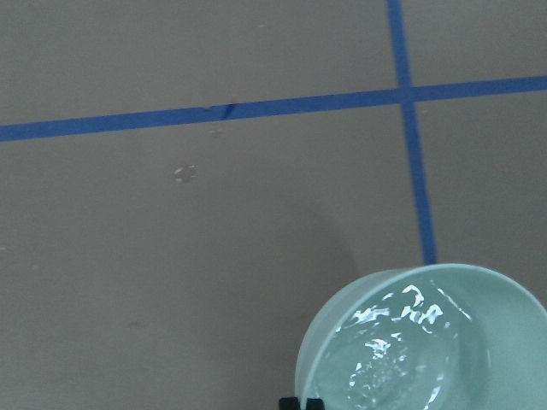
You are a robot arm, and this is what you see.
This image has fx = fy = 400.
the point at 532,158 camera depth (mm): 275
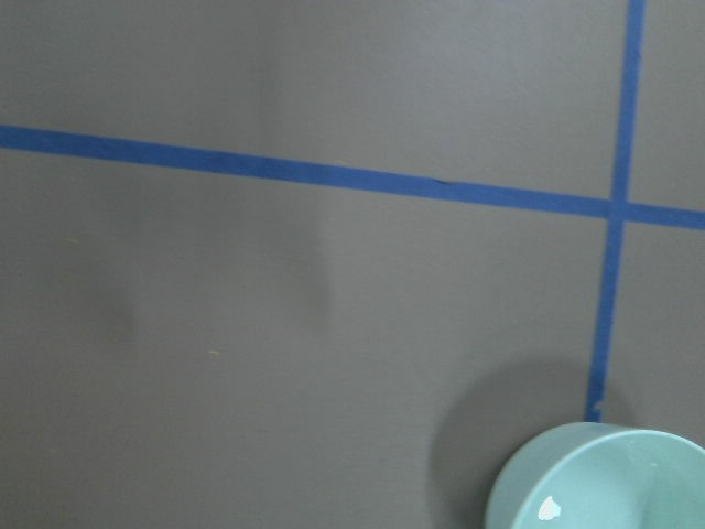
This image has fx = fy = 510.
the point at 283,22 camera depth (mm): 229
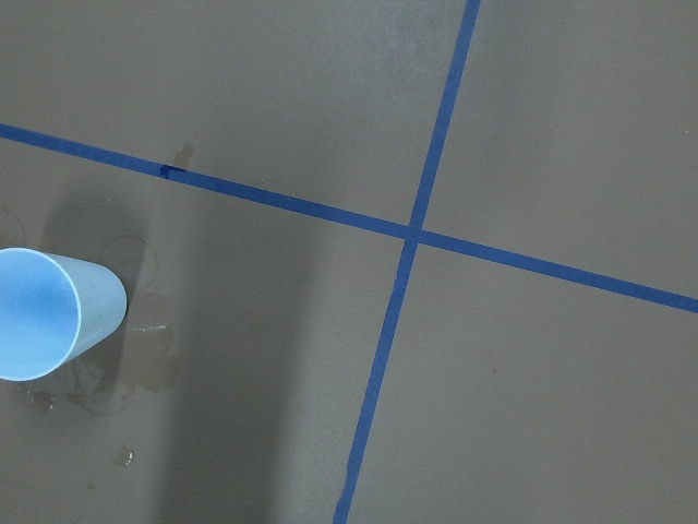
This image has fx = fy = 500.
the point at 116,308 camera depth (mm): 353
